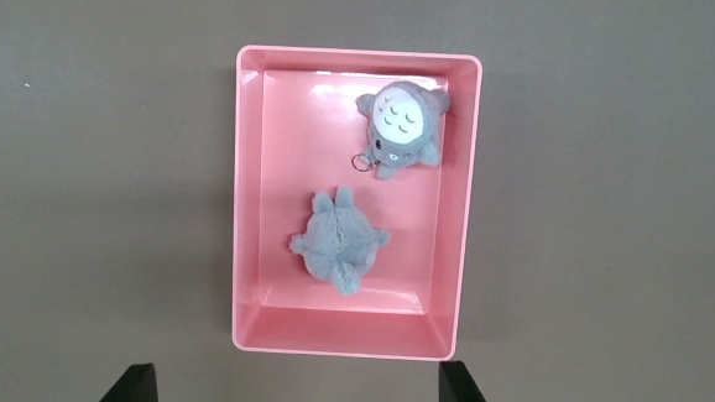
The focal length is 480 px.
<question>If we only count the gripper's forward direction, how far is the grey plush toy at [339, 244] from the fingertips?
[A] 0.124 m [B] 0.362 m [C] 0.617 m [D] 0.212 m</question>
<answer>[B]</answer>
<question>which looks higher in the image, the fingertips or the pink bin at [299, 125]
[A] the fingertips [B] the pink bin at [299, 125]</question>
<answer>[B]</answer>
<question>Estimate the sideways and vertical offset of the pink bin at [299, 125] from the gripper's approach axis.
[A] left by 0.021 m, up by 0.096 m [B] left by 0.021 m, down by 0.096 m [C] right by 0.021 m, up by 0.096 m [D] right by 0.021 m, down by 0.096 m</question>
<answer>[A]</answer>
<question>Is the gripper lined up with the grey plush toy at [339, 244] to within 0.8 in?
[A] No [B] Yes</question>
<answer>[A]</answer>
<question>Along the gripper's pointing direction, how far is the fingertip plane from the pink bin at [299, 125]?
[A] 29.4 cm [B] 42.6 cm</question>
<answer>[B]</answer>
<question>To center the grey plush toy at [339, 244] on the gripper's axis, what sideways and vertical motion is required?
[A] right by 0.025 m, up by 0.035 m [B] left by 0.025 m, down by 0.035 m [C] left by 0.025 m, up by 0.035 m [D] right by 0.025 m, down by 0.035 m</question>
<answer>[D]</answer>
